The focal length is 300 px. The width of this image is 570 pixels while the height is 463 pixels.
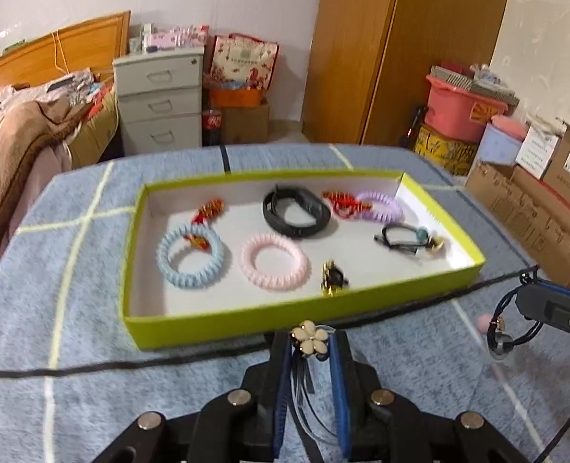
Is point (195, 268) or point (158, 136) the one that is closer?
point (195, 268)

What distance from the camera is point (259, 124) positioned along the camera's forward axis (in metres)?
1.580

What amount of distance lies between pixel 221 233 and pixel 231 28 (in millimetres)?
1632

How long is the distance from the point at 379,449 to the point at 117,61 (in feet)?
4.533

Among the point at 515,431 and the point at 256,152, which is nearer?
the point at 515,431

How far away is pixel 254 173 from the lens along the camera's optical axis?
10.92 inches

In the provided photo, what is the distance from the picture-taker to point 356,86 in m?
1.072

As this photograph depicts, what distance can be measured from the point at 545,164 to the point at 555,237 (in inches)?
13.37

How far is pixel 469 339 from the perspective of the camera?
18.6cm

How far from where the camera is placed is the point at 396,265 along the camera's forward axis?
241 mm

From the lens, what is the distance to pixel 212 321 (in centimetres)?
15.6

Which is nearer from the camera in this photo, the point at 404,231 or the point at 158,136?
the point at 404,231

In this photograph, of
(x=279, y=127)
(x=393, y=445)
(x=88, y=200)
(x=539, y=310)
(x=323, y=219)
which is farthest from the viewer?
(x=279, y=127)

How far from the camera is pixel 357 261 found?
0.240m

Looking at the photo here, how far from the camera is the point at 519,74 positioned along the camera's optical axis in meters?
0.788

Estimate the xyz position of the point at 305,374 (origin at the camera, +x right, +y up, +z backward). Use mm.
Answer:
(8, -61, -116)

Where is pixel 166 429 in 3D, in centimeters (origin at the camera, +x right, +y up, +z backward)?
(-3.4, -5.3, -6.3)

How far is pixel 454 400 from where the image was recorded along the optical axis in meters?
0.147

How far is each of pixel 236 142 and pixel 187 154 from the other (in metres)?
1.322

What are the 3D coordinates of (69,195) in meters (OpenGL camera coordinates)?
(-0.260, 0.052, -0.284)

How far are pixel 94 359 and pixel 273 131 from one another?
71.33 inches

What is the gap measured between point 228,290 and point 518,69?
134.9 cm

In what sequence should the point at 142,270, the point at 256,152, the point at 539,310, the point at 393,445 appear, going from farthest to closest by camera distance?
the point at 256,152
the point at 142,270
the point at 539,310
the point at 393,445
